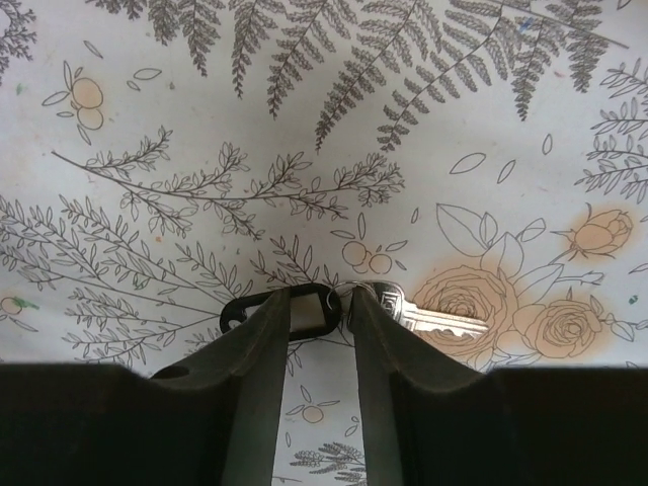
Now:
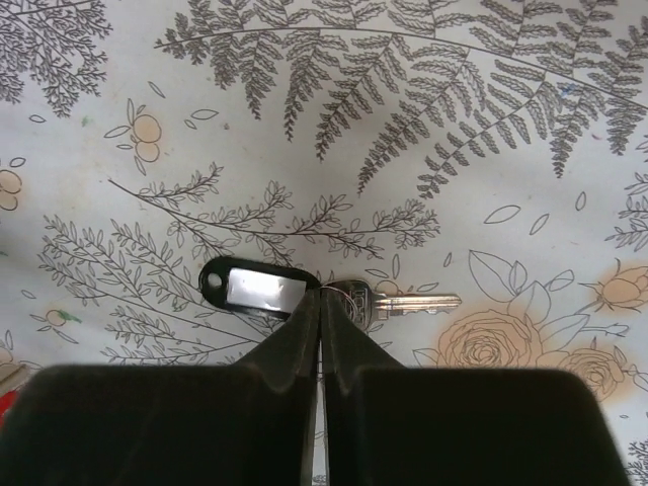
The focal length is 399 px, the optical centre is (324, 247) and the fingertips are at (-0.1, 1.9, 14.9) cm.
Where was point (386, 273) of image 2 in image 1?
[352, 234]
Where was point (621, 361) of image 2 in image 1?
[598, 311]
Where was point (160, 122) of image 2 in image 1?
[100, 85]
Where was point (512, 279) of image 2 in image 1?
[483, 232]
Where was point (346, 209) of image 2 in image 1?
[305, 167]
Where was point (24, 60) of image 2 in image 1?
out of view
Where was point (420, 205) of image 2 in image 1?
[382, 158]
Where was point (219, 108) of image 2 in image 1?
[162, 66]
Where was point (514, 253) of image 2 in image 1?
[483, 204]
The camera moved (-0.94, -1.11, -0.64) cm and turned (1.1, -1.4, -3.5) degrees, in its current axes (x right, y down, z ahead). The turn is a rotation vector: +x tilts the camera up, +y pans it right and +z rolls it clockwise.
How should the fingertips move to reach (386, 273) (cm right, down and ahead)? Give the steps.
In image 1: (352, 234)
Lens distortion: small
Corrected for the turn = (352, 234) rotated by (-1.1, 1.4, 3.5) degrees = (362, 244)
Parallax in y = 244 - 273 = -29 px
Pixels from centre = 244 - 247 = -3 px
Depth = (focal length · move down - pixels from centre · move ahead) / parallax = (399 · (-1.11) - (-3) · (-0.64)) / (-29) = (-442.89 - 1.92) / (-29) = -444.81 / (-29) = 15.3 cm
Right of the camera = (x - centre x) · depth / focal length = (386 - 324) · 15.3 / 399 = 2.4 cm
Down from the camera = (y - centre y) · depth / focal length = (273 - 247) · 15.3 / 399 = 1.0 cm
From the fingertips = (right, down, depth) - fingertips = (2.4, 1.0, 15.3) - (-0.1, 1.9, 14.9) = (2.5, -0.9, 0.4) cm
Between the fingers? maybe
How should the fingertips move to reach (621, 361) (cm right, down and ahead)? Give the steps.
In image 1: (598, 311)
Lens distortion: small
Corrected for the turn = (598, 311) rotated by (-1.1, 1.4, 3.5) degrees = (609, 337)
Parallax in y = 337 - 361 = -24 px
Pixels from centre = 337 - 247 = 90 px
Depth = (focal length · move down - pixels from centre · move ahead) / parallax = (399 · (-1.11) - 90 · (-0.64)) / (-24) = (-442.89 - (-57.6)) / (-24) = -385.29 / (-24) = 16.1 cm
Right of the camera ≈ 12.2 cm
Down from the camera ≈ 4.7 cm
From the fingertips = (right, down, depth) - fingertips = (12.2, 4.7, 16.1) - (-0.1, 1.9, 14.9) = (12.3, 2.8, 1.2) cm
Between the fingers? no
